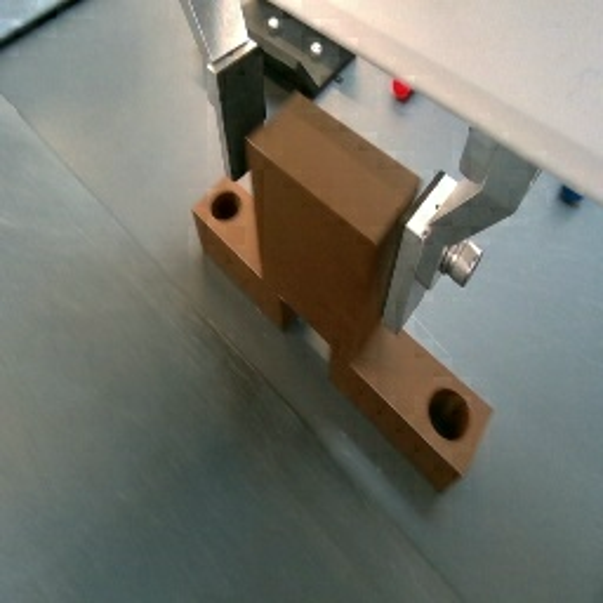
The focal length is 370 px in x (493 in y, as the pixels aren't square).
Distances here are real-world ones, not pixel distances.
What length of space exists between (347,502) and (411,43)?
5.56 inches

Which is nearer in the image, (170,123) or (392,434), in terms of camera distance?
(392,434)

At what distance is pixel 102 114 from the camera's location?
0.309 m

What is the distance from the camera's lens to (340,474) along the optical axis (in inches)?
7.02

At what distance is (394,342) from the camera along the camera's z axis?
0.186 meters

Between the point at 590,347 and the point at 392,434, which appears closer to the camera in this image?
the point at 392,434

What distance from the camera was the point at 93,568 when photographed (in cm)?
14.6

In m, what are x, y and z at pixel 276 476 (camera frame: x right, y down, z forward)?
(-0.008, 0.059, 0.164)

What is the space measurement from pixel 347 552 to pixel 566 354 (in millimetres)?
158

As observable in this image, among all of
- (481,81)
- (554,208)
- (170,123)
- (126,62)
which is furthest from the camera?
(126,62)

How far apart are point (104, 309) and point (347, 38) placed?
16.9cm

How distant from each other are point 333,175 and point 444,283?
13.2cm

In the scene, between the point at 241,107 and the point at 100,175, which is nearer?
the point at 241,107

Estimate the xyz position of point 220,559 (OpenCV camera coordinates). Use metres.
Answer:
(-0.031, 0.080, 0.150)

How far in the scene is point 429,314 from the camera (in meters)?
0.225

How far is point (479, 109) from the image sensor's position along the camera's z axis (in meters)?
0.068

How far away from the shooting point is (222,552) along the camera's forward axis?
0.151 metres

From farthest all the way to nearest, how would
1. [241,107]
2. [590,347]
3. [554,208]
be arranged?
1. [554,208]
2. [590,347]
3. [241,107]

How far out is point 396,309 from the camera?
14.6 cm

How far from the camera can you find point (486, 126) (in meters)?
0.069

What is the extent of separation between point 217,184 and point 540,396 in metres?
0.210

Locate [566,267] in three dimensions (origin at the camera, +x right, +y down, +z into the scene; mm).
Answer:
(177, -17, 237)

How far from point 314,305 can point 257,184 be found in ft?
0.154
